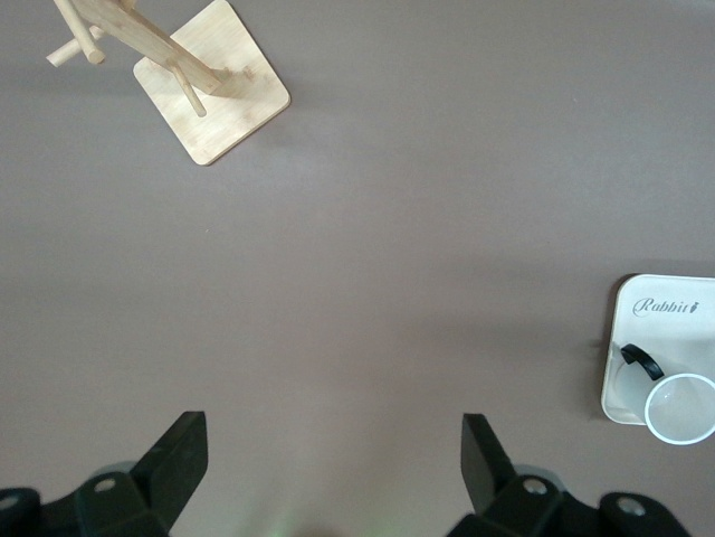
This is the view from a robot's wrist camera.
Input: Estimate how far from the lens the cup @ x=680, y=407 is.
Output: 0.590 m
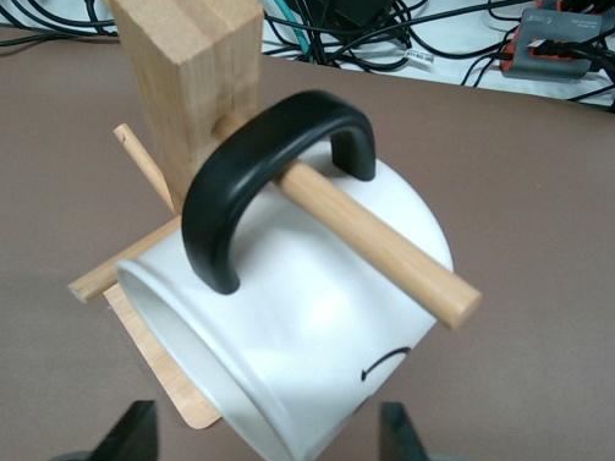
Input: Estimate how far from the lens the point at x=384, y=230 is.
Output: 0.103 m
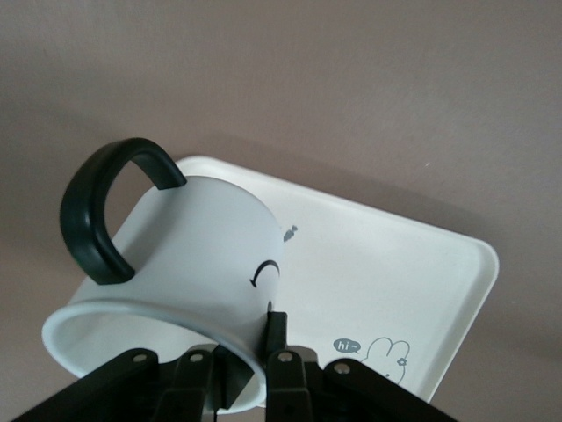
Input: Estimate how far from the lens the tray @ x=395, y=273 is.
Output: 0.311 m
